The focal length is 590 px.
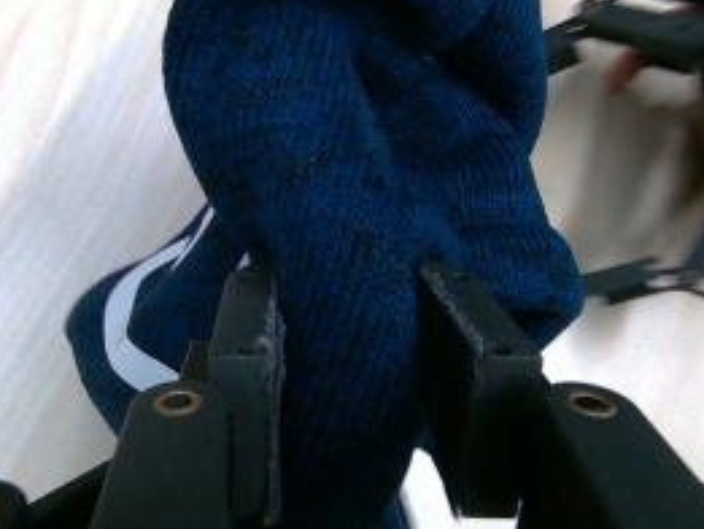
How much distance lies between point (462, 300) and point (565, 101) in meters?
0.22

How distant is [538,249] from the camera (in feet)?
0.43

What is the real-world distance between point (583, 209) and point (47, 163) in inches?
8.95

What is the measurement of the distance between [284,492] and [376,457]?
0.01m

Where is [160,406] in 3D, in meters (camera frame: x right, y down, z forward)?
(-0.023, 0.017, 0.069)

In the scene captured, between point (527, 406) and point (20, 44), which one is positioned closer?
point (527, 406)

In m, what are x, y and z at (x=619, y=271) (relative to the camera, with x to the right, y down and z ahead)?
(0.099, 0.003, 0.228)

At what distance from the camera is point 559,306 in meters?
0.13

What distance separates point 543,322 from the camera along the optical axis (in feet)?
0.45

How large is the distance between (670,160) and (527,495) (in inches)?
10.18

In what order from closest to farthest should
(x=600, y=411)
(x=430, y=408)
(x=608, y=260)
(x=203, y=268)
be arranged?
(x=600, y=411)
(x=430, y=408)
(x=203, y=268)
(x=608, y=260)

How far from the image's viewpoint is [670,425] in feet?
0.85

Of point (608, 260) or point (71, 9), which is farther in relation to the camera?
point (608, 260)

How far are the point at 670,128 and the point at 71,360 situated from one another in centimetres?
28.5

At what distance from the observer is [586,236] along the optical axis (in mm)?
269

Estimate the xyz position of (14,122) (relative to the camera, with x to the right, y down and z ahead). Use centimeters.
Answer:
(-13.0, -5.5, 21.5)

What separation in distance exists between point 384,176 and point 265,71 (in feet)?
0.09

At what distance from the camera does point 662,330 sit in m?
0.27

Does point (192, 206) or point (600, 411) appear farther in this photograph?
point (192, 206)

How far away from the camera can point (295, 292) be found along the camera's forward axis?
92 mm

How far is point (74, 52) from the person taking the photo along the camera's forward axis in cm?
22.7

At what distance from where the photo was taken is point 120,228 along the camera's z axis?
216 millimetres

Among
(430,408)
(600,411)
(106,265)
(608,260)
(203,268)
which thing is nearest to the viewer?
(600,411)
